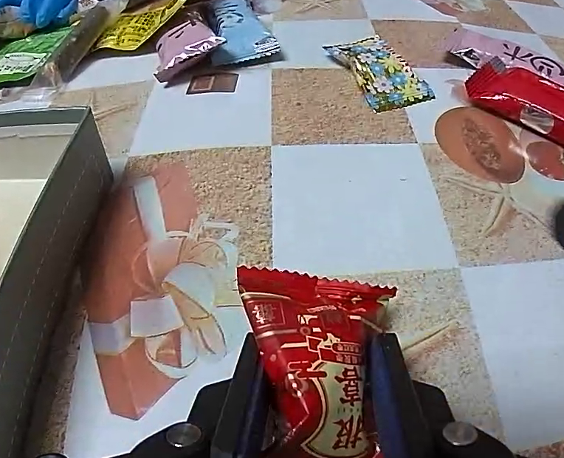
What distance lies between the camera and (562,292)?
134 mm

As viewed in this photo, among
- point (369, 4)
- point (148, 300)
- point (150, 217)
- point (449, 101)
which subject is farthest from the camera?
point (369, 4)

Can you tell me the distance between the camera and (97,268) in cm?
14.9

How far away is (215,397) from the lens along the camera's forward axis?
0.094 meters

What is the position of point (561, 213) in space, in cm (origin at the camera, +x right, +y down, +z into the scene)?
(10.4, -0.6, 14.7)

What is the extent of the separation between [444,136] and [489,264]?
6.9 cm

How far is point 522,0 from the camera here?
0.309 m

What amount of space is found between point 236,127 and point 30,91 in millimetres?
135

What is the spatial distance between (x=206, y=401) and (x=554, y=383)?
10.1 cm

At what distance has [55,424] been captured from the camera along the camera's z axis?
11.3cm

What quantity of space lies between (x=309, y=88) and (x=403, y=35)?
0.086 m

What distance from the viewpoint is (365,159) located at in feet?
0.586

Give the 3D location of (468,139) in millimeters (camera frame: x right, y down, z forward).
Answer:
(82, -40, 186)

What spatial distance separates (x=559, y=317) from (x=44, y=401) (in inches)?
6.55

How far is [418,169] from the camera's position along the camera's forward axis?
17.4 cm

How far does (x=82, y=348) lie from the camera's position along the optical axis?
0.424 ft

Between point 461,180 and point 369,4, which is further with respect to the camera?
point 369,4

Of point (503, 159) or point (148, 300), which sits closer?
point (148, 300)

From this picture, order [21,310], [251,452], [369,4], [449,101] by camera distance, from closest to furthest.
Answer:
1. [251,452]
2. [21,310]
3. [449,101]
4. [369,4]

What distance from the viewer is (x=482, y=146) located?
7.20 inches

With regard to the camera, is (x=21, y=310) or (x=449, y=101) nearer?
(x=21, y=310)

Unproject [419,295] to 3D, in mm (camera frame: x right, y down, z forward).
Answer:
(43, 21, 137)

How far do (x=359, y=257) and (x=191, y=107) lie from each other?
11.2 centimetres
